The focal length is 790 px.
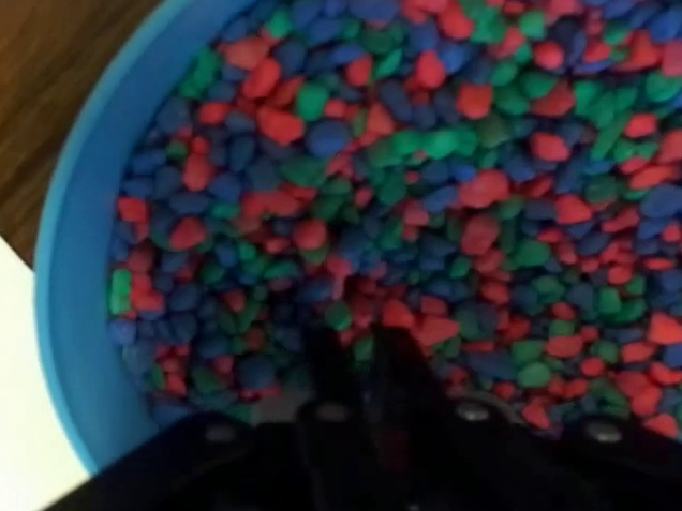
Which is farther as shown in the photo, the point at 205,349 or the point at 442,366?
the point at 442,366

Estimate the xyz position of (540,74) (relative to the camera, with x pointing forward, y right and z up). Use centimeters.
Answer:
(17.2, 4.0, 3.7)

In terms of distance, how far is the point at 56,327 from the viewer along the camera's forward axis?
155 mm

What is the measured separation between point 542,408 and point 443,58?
97 millimetres

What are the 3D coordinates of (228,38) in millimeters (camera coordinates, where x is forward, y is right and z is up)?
(154, -22, 42)

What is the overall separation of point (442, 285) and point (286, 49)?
76 mm

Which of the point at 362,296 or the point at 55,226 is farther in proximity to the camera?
the point at 362,296

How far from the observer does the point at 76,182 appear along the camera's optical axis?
0.471ft

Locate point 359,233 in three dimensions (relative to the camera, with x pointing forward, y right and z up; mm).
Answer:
(186, 4, 5)

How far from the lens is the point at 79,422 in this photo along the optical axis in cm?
16.4

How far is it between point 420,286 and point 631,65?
68 mm

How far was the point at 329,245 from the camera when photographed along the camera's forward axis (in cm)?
18.5

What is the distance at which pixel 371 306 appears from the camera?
0.199 m

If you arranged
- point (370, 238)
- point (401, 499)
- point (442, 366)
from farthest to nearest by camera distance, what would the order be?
1. point (442, 366)
2. point (370, 238)
3. point (401, 499)

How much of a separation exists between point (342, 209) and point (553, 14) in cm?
5.8

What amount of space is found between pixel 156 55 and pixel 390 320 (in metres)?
0.093

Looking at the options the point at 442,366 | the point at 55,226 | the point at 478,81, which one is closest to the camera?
the point at 55,226

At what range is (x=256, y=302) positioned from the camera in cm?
19.0

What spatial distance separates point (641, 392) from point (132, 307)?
128mm

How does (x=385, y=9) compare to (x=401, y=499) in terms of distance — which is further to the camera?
(x=385, y=9)

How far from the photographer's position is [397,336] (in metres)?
0.164

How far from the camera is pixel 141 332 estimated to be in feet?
0.593

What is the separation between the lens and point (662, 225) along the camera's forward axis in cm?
19.1
